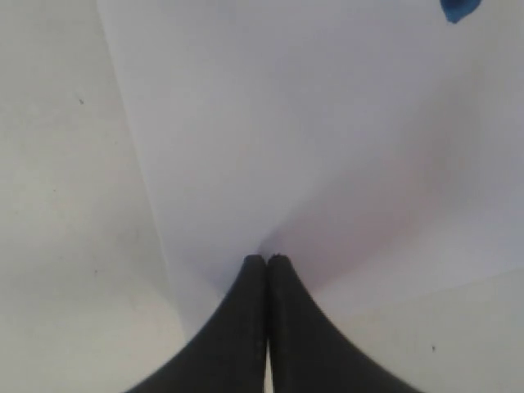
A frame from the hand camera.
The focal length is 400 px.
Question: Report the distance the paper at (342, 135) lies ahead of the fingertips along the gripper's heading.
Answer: 2.0 centimetres.

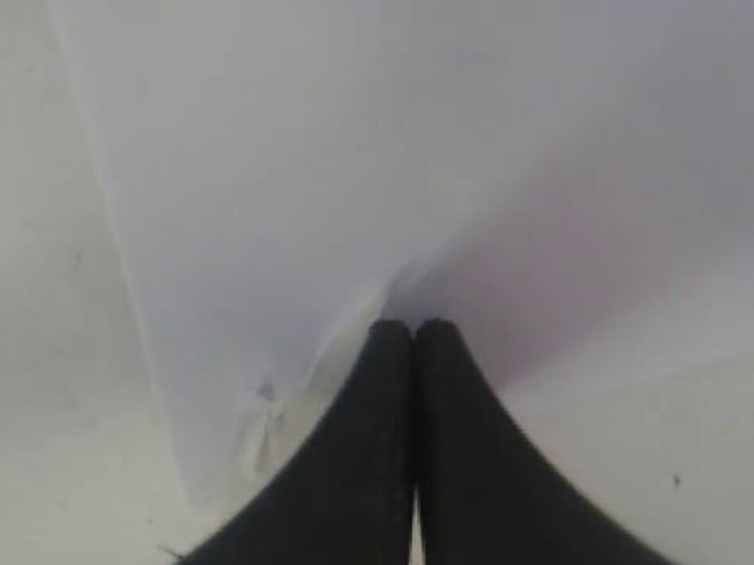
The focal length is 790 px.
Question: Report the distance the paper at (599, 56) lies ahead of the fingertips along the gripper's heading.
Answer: 2.2 centimetres.

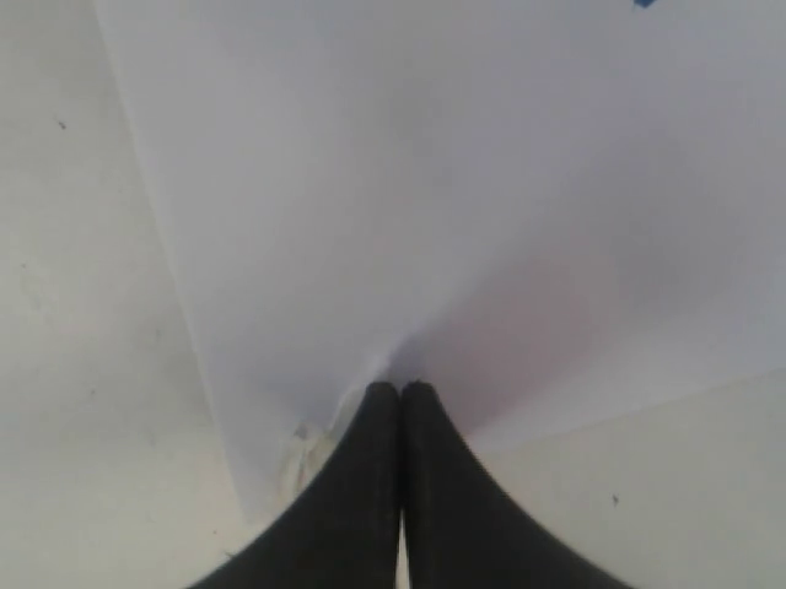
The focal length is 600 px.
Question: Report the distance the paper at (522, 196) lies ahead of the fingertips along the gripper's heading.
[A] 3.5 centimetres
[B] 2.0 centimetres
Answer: B

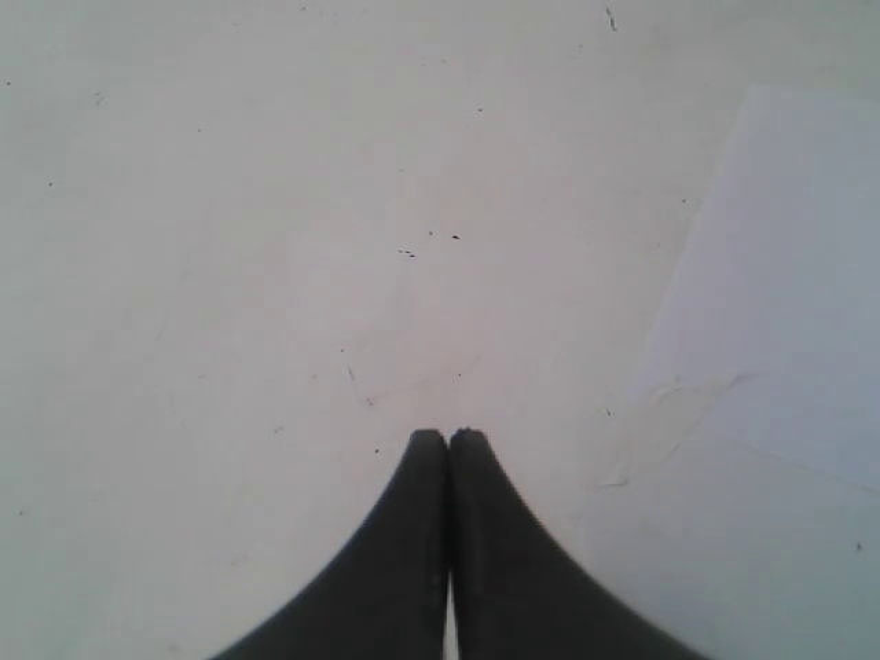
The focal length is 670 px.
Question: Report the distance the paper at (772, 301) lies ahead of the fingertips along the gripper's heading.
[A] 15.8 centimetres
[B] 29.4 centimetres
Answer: A

